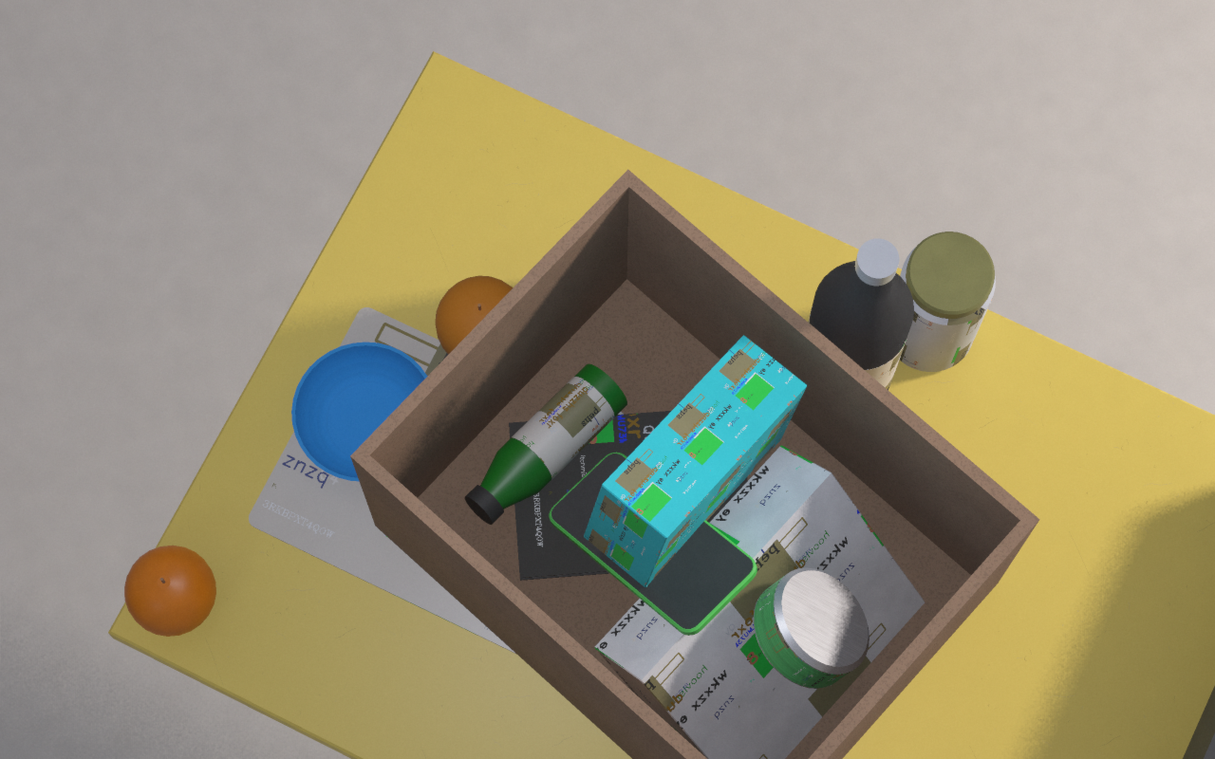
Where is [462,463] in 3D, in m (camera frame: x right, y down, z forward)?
(-0.117, 0.068, 2.189)

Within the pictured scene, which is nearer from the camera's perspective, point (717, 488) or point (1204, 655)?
point (717, 488)

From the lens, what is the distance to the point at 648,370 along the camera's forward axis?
2211 mm

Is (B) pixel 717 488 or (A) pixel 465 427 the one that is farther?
(A) pixel 465 427

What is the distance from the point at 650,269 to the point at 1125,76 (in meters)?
1.01

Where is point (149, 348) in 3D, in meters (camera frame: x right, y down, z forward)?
(-0.488, -0.033, 2.890)

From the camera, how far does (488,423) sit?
2.20 meters

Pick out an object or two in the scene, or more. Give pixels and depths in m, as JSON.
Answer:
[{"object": "can", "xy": [811, 628], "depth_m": 1.970}, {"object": "bottle", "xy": [548, 442], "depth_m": 2.091}]

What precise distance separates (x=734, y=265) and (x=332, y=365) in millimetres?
374

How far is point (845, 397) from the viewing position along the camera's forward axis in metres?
2.04

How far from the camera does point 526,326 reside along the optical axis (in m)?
2.07

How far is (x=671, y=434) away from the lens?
76.73 inches

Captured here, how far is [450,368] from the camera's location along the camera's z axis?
1.99 m

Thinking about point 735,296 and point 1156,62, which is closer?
point 735,296

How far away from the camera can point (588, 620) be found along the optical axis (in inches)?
84.77

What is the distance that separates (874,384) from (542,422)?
0.27 m

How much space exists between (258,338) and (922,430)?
110.2 centimetres

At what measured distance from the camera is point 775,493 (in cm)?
202.8
